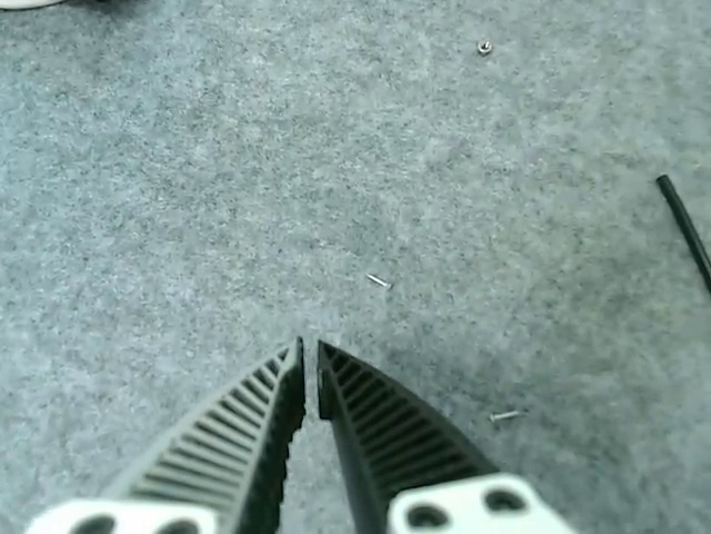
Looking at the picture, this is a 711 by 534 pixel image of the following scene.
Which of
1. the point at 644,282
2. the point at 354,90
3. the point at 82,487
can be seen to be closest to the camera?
the point at 82,487

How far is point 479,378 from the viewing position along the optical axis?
16.8 cm

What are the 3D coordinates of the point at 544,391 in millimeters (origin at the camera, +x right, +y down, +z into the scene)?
(64, 41, 167)

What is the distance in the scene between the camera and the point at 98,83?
7.81 inches

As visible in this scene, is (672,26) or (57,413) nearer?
(57,413)

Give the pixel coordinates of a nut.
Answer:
(484, 48)

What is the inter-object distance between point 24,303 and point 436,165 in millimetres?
154

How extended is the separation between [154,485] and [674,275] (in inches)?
7.09

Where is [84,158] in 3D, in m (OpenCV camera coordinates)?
(-0.101, -0.041, 0.189)

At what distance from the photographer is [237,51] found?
0.668ft

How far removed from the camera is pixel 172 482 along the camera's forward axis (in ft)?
0.269

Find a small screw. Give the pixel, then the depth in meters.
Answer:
(379, 280), 0.177 meters

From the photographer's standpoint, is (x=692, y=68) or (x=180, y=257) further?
(x=692, y=68)

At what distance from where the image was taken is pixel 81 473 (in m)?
0.157

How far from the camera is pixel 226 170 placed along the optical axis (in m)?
0.189

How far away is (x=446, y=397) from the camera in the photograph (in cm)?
16.6

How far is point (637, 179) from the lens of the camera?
0.191 metres

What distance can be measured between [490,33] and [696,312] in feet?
0.436

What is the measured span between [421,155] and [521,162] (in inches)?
1.50
